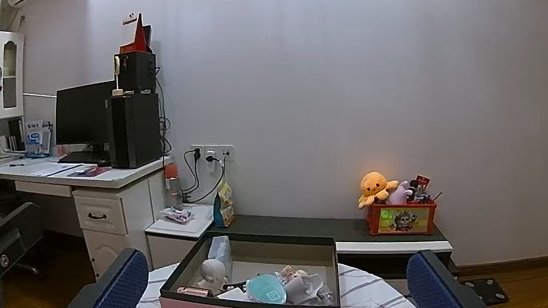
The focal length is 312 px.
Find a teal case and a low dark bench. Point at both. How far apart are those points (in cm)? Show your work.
Teal case: at (265, 291), depth ≈ 42.2 cm
Low dark bench: at (333, 225), depth ≈ 152.3 cm
Difference across the image ≈ 32.5 cm
Depth difference = 152.3 - 42.2 = 110.1 cm
Distance = √(difference across the image² + depth difference²) = √(32.5² + 110.1²) = 114.8 cm
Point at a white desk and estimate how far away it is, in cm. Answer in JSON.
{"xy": [79, 183], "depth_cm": 120.6}
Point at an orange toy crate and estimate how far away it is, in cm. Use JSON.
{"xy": [402, 216], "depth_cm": 134.2}
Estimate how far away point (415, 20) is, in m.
1.34
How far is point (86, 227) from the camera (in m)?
1.24
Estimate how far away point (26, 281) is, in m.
1.39
